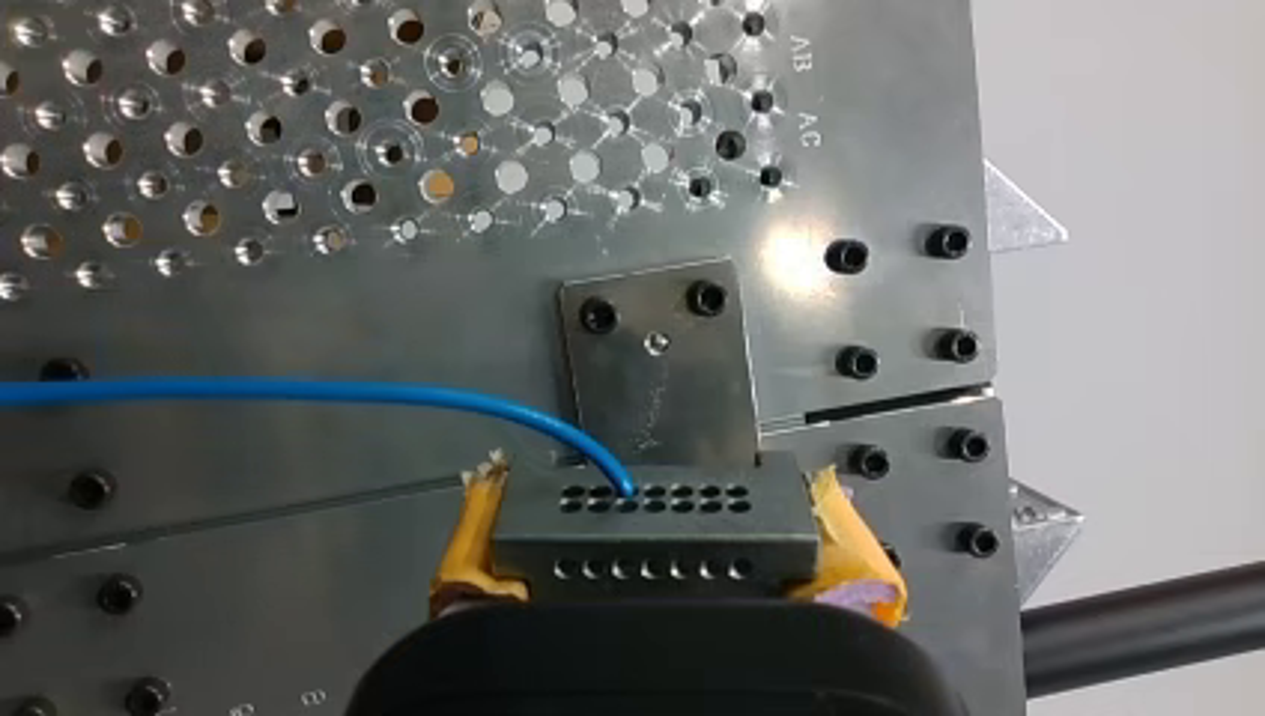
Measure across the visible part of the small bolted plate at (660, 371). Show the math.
True span: about 4.9 cm
Edges: (574, 384), (748, 359)
Apparent span = sqrt((748 - 574)^2 + (384 - 359)^2) = 176 px
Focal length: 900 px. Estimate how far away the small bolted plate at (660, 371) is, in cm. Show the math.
Depth = focal length * true span / apparent span = 900 * 4.9 / 176 = 25.1 cm
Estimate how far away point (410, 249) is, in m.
0.24
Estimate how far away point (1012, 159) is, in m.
0.28
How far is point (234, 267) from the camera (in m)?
0.23
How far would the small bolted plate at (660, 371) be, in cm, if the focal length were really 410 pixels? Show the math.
Depth = focal length * true span / apparent span = 410 * 4.9 / 176 = 11.4 cm
